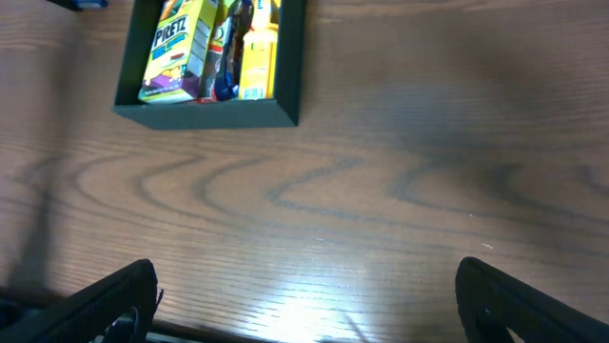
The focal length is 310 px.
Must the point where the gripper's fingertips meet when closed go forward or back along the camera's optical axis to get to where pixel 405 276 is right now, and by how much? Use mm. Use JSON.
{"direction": "forward", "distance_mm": 217}

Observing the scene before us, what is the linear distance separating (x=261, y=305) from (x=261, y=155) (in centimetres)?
17.0

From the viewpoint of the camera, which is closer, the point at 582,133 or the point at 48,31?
the point at 582,133

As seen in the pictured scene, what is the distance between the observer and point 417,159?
1.089ft

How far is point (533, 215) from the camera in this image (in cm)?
29.6

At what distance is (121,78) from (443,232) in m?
0.401

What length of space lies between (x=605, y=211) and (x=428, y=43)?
0.784 ft

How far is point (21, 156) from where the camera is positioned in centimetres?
47.2

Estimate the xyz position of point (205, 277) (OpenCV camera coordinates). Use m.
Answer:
(-0.113, 0.126, 0.362)

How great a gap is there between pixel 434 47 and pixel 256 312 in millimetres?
361

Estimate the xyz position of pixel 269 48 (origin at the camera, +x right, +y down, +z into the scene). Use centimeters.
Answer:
(-3.5, -13.3, 33.7)

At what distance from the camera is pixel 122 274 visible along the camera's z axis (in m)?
0.083

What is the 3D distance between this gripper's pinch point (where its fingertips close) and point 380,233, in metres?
0.247

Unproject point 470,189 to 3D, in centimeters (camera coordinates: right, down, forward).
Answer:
(17.2, 1.9, 31.4)

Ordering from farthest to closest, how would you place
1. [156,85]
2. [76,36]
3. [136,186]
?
[76,36], [136,186], [156,85]

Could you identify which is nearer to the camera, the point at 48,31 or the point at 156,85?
the point at 156,85

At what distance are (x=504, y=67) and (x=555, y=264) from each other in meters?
0.204

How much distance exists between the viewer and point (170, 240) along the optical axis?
0.382 meters

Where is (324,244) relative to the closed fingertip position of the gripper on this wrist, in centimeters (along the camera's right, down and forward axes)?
(2.5, 4.6, 24.2)

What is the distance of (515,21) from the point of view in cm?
33.7

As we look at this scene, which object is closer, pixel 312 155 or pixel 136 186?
pixel 312 155

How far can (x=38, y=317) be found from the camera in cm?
6.4

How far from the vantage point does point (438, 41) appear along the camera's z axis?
0.353 m

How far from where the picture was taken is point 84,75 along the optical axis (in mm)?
475

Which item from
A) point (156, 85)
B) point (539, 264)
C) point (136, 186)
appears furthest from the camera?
point (136, 186)

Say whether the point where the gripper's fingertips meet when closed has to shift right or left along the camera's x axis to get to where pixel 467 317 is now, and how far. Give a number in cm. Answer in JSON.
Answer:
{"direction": "right", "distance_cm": 4.7}

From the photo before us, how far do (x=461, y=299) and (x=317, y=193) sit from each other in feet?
0.858
